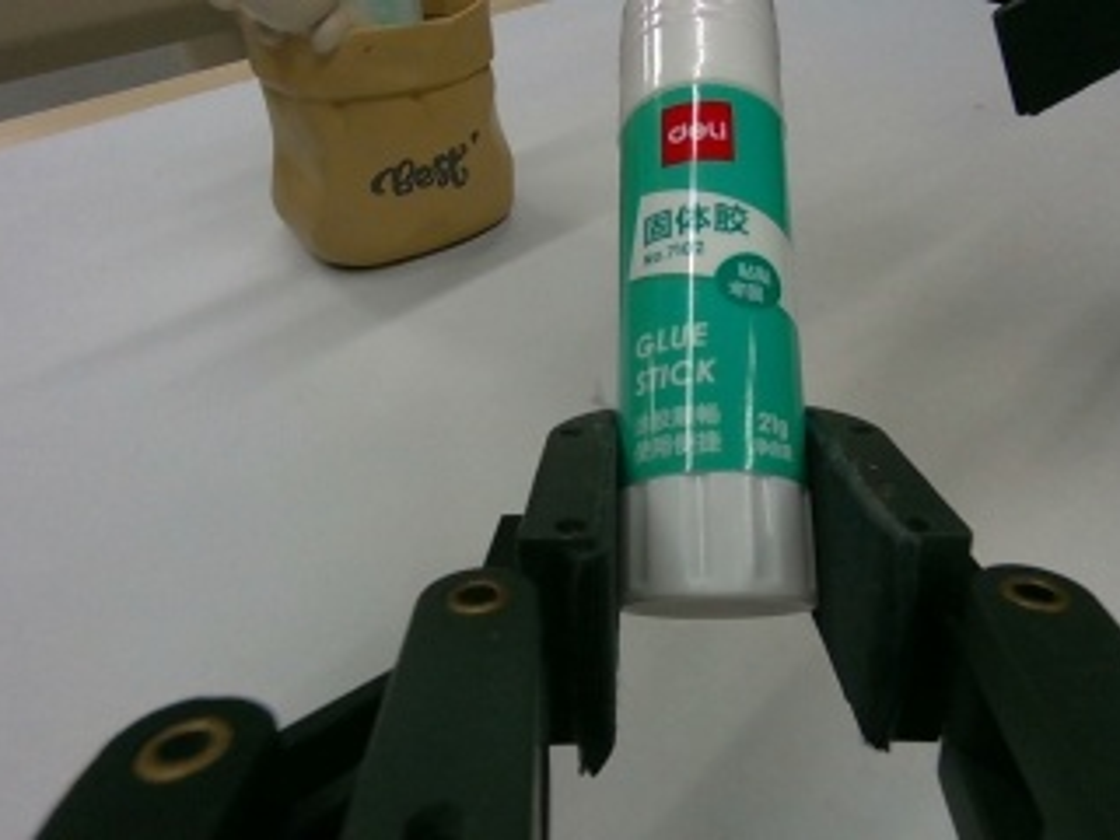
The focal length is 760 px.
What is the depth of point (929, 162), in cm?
33.2
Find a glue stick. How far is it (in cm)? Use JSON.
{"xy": [712, 299], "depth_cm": 8.8}
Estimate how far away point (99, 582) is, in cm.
17.7
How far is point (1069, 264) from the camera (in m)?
0.275
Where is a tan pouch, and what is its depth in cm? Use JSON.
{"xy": [386, 148], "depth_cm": 24.0}
